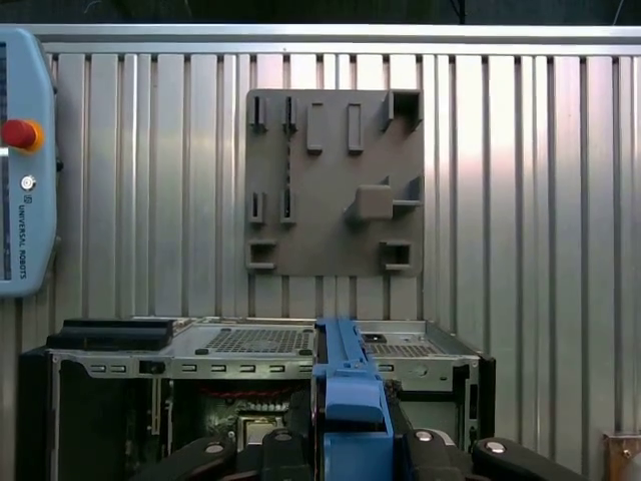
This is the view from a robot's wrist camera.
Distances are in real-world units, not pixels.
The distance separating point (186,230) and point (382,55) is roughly 12.3 inches.
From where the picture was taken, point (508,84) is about 18.6 inches away.
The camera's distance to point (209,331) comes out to 15.2 inches.
